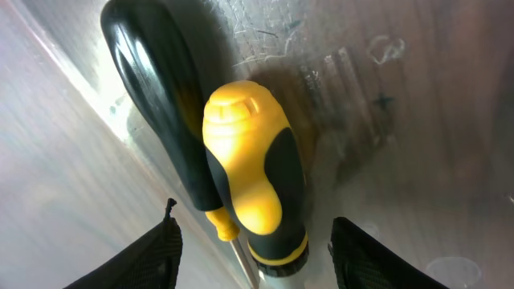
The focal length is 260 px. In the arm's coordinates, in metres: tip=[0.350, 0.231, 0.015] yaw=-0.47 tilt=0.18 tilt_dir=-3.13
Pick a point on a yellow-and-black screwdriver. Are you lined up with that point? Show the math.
Yellow-and-black screwdriver: pixel (249, 139)
Going straight down, the gripper lands at: (254, 239)
Gap right in the picture ~ -0.002 m
Gap up in the picture ~ 0.042 m
Picture right, in the arm's axes = (cos(yaw), sin(yaw)) = (cos(-0.47), sin(-0.47)) = (0.892, -0.453)
Picture up, in the arm's axes = (-sin(yaw), cos(yaw)) = (0.453, 0.892)
Move = gap right * picture right + gap up * picture up = -0.002 * (0.892, -0.453) + 0.042 * (0.453, 0.892) = (0.017, 0.038) m
New position = tip + move = (0.350, 0.231) + (0.017, 0.038) = (0.367, 0.269) m
Length of the move = sqrt(0.017**2 + 0.038**2) = 0.042 m
Lined up (within 0.02 m)? 0.042 >= 0.02, so no
